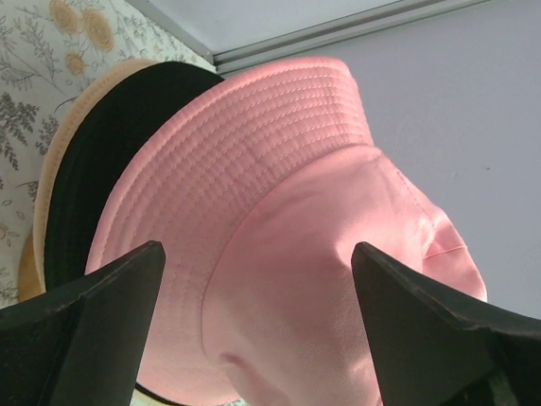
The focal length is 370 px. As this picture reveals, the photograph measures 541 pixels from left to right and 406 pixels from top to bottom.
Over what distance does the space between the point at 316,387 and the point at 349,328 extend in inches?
1.17

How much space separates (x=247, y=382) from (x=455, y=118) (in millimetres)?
510

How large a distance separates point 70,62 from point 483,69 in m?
0.534

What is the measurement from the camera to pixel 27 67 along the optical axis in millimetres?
270

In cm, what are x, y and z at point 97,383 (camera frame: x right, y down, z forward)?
(-4.4, 4.6, 9.2)

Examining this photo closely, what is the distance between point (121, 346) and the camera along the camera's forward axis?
107mm

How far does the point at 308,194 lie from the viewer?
0.172 meters

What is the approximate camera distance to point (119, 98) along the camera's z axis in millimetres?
194

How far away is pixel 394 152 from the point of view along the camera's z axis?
569mm

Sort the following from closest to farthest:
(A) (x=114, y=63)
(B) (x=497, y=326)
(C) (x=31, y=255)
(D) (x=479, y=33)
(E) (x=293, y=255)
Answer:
(B) (x=497, y=326) < (E) (x=293, y=255) < (C) (x=31, y=255) < (A) (x=114, y=63) < (D) (x=479, y=33)

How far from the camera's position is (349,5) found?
0.540 metres

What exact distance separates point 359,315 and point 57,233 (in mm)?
149

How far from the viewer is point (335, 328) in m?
0.155

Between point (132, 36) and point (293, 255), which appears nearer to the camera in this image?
point (293, 255)

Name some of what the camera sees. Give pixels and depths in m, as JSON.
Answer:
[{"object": "tan brim", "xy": [42, 190], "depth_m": 0.181}, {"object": "dark hat", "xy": [103, 153], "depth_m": 0.188}]

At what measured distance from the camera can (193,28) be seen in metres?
0.543

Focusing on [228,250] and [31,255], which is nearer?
[228,250]

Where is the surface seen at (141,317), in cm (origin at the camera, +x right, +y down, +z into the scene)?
(-4.4, 3.9, 12.4)
